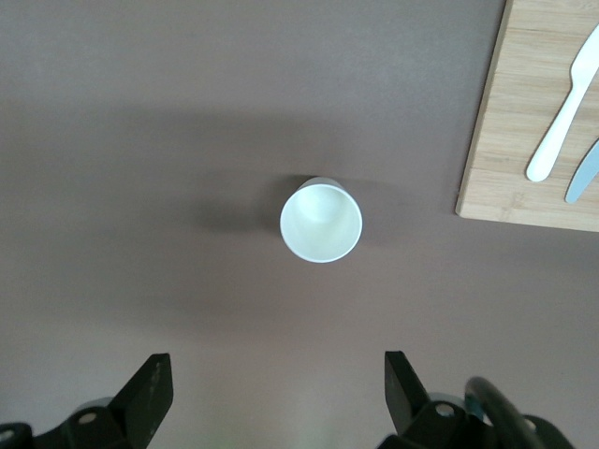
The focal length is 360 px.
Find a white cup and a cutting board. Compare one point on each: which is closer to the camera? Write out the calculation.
White cup: pixel (321, 215), depth ~ 40.4 cm
Cutting board: pixel (544, 33), depth ~ 33.5 cm
Compare the depths: 33.5 < 40.4
Answer: cutting board
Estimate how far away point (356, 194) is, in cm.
40.8
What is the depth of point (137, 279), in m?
0.460
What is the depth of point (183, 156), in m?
0.403
